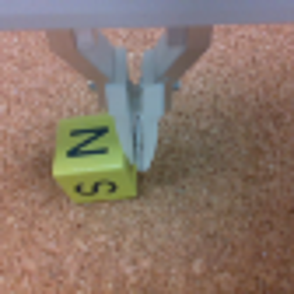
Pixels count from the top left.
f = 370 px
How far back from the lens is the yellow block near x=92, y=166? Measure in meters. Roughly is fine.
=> 0.17 m
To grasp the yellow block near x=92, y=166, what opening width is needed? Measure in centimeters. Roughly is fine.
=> 4 cm
